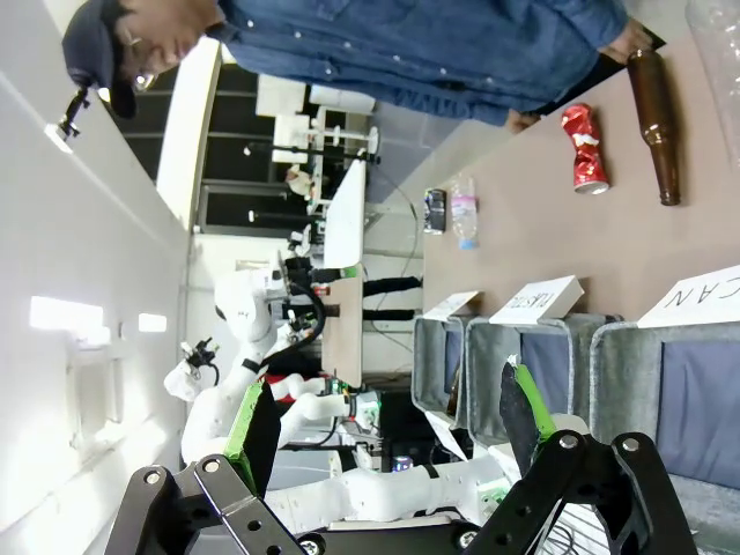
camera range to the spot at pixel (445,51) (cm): 54.2
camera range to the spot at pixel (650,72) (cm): 40.5
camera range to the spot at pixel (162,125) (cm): 467.6
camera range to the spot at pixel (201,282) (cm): 486.7
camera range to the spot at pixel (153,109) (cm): 464.2
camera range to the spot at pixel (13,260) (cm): 155.9
